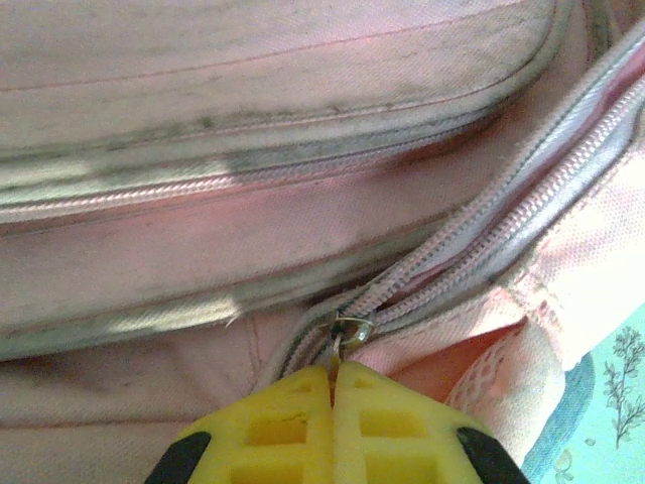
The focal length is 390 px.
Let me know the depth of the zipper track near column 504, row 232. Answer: 95 millimetres
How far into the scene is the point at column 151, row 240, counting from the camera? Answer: 105 millimetres
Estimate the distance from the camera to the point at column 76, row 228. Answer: 106 millimetres
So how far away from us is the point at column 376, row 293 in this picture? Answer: 98 millimetres
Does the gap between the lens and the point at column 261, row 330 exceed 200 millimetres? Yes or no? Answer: No
